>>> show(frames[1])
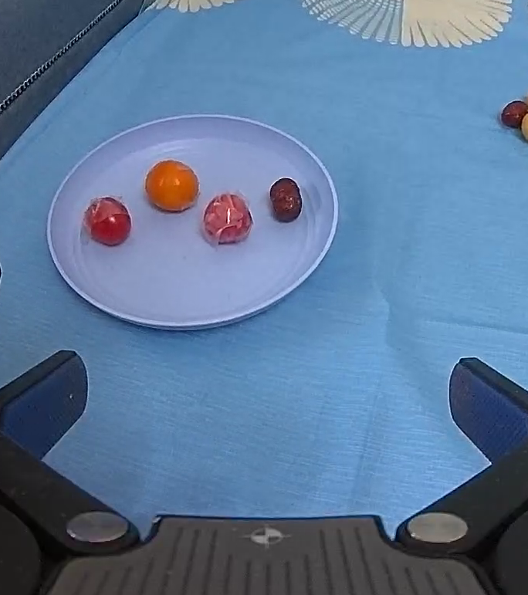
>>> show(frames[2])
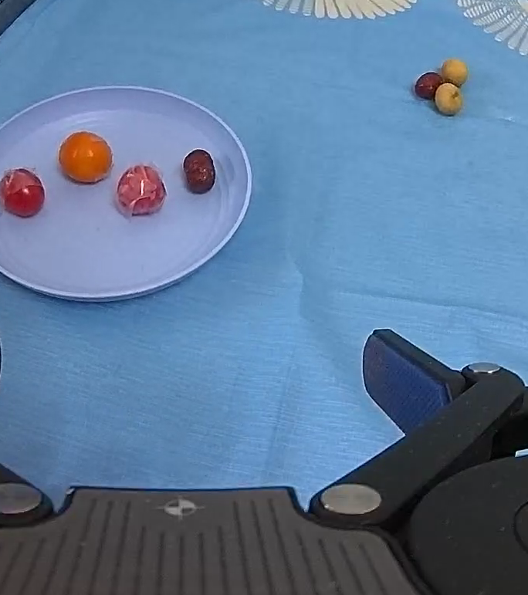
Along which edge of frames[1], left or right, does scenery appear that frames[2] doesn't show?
left
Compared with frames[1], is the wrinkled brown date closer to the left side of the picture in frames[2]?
yes
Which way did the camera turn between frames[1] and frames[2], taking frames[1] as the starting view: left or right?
right
